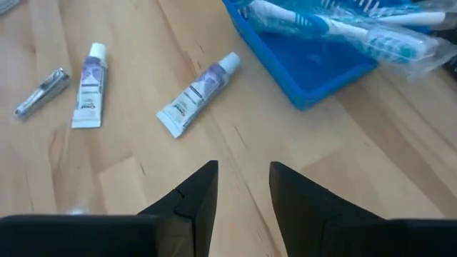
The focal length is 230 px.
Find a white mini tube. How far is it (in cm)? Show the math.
Pixel: (176, 115)
Endpoints: (165, 126), (239, 61)
Size in pixels = √((239 − 165)² + (126 − 61)²) = 98 px
Actual size ≈ 9.9 cm
Distance = focal length × actual size ÷ size in pixels = 230 × 9.9 ÷ 98 = 23.2 cm
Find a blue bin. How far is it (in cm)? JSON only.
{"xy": [311, 66], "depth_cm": 23.0}
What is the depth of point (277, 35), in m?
0.248
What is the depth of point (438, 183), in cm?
18.0
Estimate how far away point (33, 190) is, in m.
0.244
